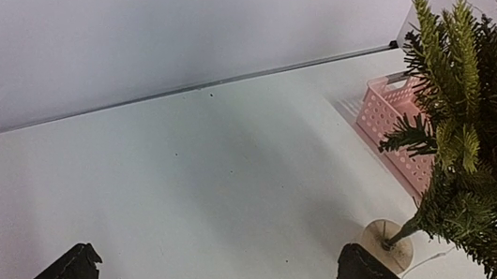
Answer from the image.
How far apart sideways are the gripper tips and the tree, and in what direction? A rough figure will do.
To line the gripper up with the tree, it needs to move 12 cm right.

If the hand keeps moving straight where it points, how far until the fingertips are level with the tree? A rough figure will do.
The approach-axis offset between the TCP and the tree is 6 cm.

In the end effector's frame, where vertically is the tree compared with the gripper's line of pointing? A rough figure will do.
On the wrist cam picture, the tree is away from where the fingers aim, vertically, by 5 cm up.

